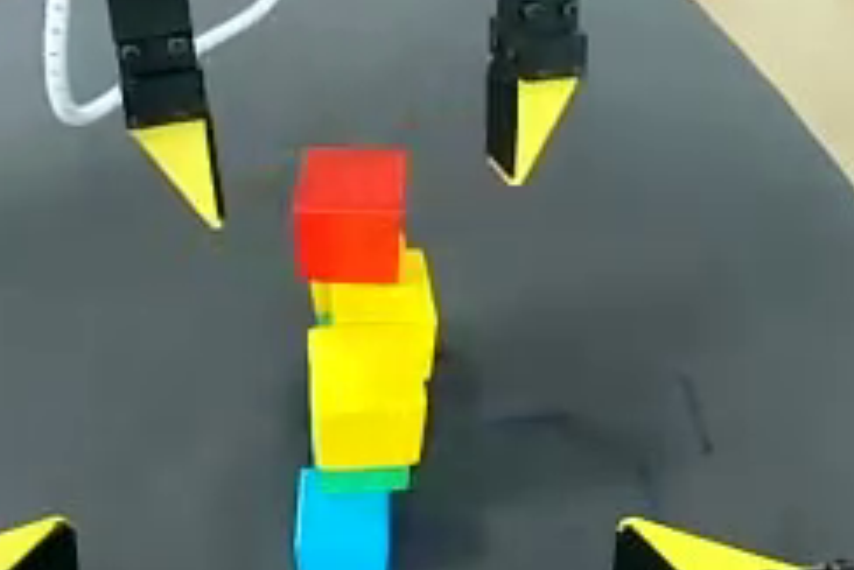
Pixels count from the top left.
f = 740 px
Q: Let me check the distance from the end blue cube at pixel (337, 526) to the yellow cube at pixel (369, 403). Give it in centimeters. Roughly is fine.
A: 6 cm
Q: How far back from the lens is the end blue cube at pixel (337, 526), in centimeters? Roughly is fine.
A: 23 cm
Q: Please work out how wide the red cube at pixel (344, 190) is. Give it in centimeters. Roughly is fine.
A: 3 cm
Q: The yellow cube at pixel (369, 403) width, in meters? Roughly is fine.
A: 0.03 m
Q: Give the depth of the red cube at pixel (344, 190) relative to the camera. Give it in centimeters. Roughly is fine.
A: 21 cm
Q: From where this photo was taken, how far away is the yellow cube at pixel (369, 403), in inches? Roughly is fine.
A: 8 in
